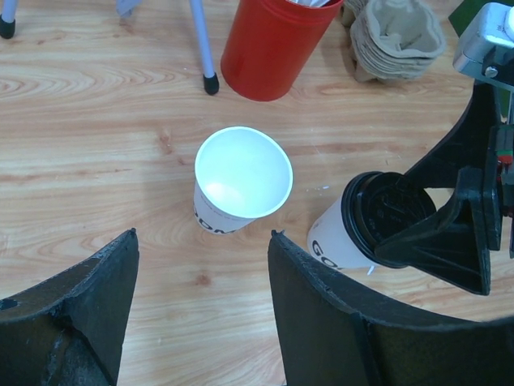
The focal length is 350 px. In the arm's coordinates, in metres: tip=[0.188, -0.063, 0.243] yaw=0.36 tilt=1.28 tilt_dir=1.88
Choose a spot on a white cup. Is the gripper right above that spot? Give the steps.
White cup: at (244, 172)
Spot straight below the gripper: (167, 299)
Error right in the picture ≈ 0.067 m
Error up in the picture ≈ 0.118 m
Picture right, in the arm's axes = (cos(yaw), sin(yaw)) = (cos(0.36), sin(0.36)) = (0.936, 0.352)
Picture up, in the arm's axes = (-sin(yaw), cos(yaw)) = (-0.352, 0.936)
Move = error right * picture right + error up * picture up = 0.067 * (0.936, 0.352) + 0.118 * (-0.352, 0.936) = (0.021, 0.134) m
Target = tip + move = (0.188, -0.063) + (0.021, 0.134) = (0.209, 0.071) m
Length of the move = sqrt(0.021^2 + 0.134^2) = 0.136 m
Lined up (within 0.02 m)? 0.136 >= 0.02, so no
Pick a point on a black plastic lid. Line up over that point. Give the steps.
Black plastic lid: at (385, 204)
Spot straight below the gripper: (167, 299)
Error right in the picture ≈ 0.182 m
Error up in the picture ≈ 0.072 m
Picture right, in the arm's axes = (cos(yaw), sin(yaw)) = (cos(0.36), sin(0.36)) = (0.936, 0.352)
Picture up, in the arm's axes = (-sin(yaw), cos(yaw)) = (-0.352, 0.936)
Move = error right * picture right + error up * picture up = 0.182 * (0.936, 0.352) + 0.072 * (-0.352, 0.936) = (0.145, 0.131) m
Target = tip + move = (0.188, -0.063) + (0.145, 0.131) = (0.333, 0.068) m
Length of the move = sqrt(0.145^2 + 0.131^2) = 0.195 m
Lined up before the move (within 0.02 m)? 0.195 >= 0.02, so no
